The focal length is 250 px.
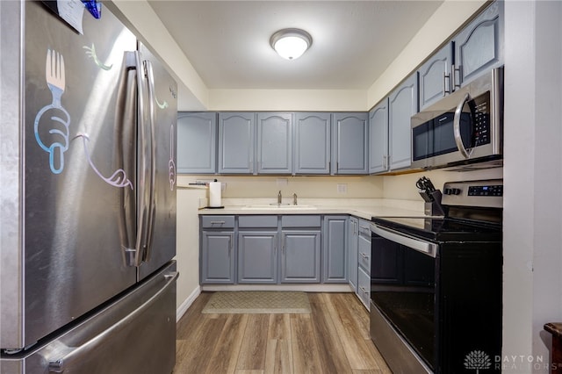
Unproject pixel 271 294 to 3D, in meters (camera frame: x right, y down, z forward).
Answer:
(-0.09, 1.11, 2.62)

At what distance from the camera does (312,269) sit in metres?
2.69

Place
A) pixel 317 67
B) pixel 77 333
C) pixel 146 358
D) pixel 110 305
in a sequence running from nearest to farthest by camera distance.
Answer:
pixel 77 333, pixel 110 305, pixel 146 358, pixel 317 67

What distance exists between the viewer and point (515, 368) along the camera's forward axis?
32.1 inches

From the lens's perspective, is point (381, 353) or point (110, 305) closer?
point (110, 305)

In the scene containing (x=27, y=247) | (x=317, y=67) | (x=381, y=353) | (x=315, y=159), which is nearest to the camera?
(x=27, y=247)

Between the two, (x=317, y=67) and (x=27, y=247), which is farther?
(x=317, y=67)

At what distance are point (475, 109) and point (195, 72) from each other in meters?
2.36

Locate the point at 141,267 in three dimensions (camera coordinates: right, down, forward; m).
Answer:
(-0.57, 0.33, 1.04)

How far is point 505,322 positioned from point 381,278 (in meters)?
0.77

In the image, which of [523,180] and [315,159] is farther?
[315,159]

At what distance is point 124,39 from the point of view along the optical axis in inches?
36.0

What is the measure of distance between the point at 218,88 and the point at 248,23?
1.25m

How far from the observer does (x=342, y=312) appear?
2256 mm

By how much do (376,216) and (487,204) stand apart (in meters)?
0.66

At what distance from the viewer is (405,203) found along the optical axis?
2676 millimetres

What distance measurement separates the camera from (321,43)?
2090 mm

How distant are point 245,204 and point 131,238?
231 centimetres

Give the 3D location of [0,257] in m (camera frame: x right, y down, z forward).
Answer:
(-0.64, 0.16, 0.58)

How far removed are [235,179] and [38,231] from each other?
105 inches

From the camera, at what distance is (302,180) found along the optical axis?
129 inches

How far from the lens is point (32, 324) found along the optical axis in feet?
1.99

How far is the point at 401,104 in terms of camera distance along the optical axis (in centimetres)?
217
